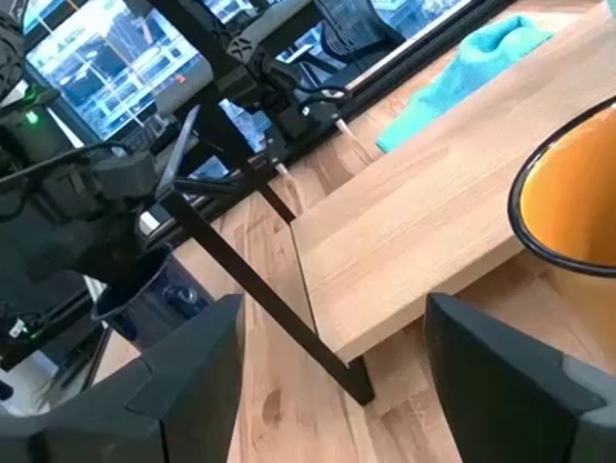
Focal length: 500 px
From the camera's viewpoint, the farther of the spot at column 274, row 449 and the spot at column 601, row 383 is the spot at column 274, row 449.
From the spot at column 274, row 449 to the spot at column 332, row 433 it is 46 mm.
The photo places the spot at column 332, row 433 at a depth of 305 mm.
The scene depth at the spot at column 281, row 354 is 397 mm.
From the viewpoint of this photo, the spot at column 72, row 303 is 835 mm away.
